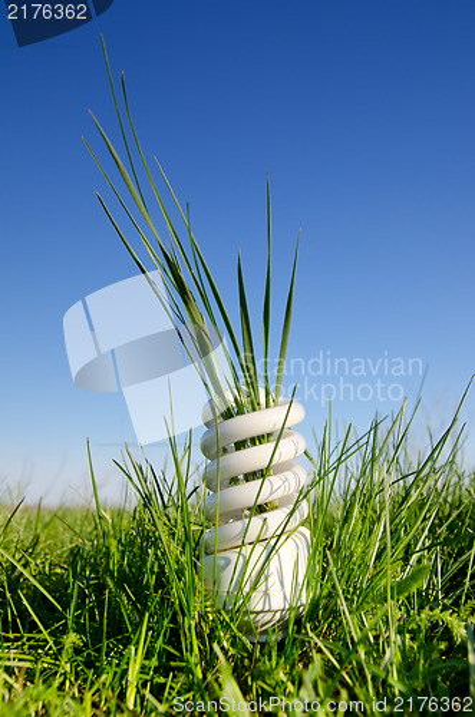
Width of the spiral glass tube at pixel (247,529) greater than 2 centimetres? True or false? true
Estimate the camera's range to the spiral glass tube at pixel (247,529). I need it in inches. I'd say 13.1 inches.
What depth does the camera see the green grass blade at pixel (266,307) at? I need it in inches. I'd estimate 14.2 inches.
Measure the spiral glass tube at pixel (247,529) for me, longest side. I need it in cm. Roughly 10.9 centimetres at its longest.
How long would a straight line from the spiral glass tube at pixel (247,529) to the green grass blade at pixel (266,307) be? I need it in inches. I get 4.0 inches.
